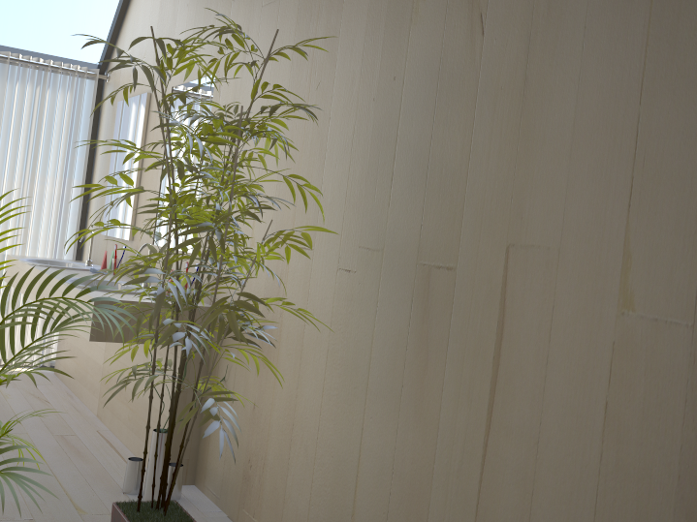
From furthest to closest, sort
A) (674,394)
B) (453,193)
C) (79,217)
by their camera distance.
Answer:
(79,217) > (453,193) > (674,394)

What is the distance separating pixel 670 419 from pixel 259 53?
2.43 meters

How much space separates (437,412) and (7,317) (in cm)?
116

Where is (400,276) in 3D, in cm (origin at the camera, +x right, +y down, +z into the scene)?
(15, 4, 252)

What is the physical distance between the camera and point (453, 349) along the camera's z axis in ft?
7.48

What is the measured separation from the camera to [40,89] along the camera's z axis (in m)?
5.65

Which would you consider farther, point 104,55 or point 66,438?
point 104,55

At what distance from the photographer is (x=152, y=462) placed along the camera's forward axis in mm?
3390

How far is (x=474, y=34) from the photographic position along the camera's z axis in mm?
2314

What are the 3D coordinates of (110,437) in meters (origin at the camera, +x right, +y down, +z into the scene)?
(-1.21, 0.89, 4.33)

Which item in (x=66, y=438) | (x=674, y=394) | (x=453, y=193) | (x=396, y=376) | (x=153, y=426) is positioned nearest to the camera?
(x=674, y=394)

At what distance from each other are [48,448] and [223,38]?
2087mm

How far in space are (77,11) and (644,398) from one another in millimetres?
15266

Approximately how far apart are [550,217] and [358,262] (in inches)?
33.3

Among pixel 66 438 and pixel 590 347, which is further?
pixel 66 438

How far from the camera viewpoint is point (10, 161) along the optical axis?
559 cm

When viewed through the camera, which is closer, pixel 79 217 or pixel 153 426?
pixel 153 426

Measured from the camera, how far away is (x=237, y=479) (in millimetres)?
3354

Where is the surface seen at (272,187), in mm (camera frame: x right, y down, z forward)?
(-296, -288, 3332)

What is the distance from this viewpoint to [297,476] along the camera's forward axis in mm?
2947

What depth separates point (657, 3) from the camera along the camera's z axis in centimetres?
179

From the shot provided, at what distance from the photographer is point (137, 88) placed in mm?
5169

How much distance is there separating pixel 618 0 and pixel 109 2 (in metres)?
14.9
